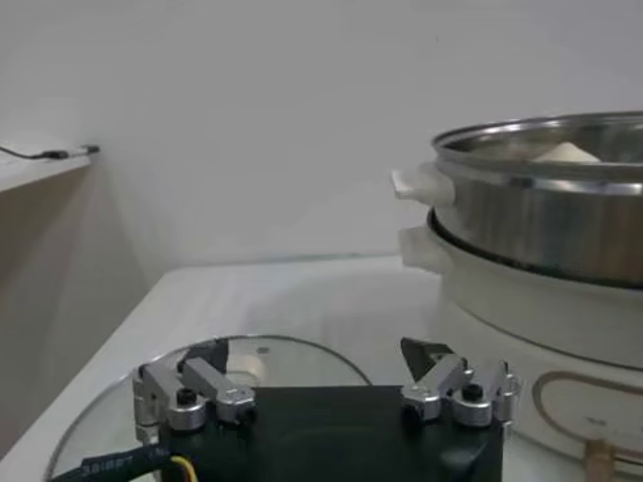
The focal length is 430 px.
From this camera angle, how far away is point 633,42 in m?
0.616

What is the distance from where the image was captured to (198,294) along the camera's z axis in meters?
0.628

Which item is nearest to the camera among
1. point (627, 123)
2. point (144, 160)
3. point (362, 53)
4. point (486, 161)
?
point (486, 161)

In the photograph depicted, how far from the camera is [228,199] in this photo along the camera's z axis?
2.301 feet

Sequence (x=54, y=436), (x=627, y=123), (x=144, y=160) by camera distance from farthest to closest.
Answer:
(x=144, y=160) > (x=627, y=123) > (x=54, y=436)

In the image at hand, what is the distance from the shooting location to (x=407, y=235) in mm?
415

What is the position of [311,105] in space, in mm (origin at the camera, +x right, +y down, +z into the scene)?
(-17, -205, 654)

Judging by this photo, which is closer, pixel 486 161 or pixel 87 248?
pixel 486 161

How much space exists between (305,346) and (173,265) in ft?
1.194

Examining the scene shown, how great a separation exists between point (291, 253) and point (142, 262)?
0.264 metres

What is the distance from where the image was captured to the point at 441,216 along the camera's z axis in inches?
14.76

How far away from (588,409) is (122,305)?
2.341ft

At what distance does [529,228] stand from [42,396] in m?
0.934

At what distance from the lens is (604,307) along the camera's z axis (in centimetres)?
27.2

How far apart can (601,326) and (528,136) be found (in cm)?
25.9

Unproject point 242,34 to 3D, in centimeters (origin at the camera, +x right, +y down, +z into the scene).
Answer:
(-11.6, -30.1, 62.3)

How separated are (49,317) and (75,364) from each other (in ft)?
0.349

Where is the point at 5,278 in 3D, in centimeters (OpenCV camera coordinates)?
(-57.7, 6.8, 74.2)

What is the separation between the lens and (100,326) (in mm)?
773

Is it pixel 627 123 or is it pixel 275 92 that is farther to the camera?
pixel 275 92

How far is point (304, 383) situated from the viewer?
0.418 m

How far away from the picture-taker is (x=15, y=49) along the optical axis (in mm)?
632

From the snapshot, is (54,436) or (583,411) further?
(54,436)
